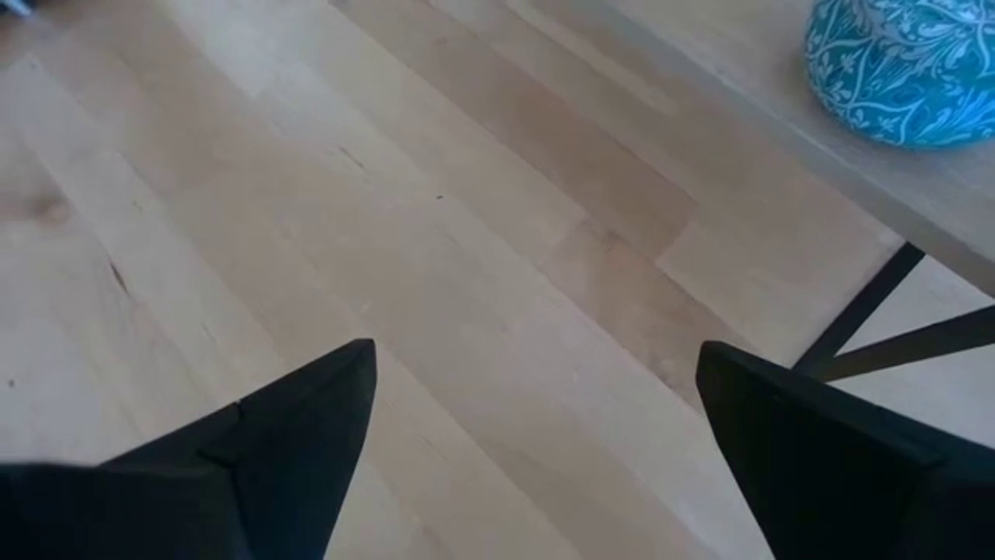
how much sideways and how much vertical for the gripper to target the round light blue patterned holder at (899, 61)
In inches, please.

Right 3.2 inches, up 2.4 inches.

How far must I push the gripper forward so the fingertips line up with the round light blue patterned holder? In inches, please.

1.2 inches.

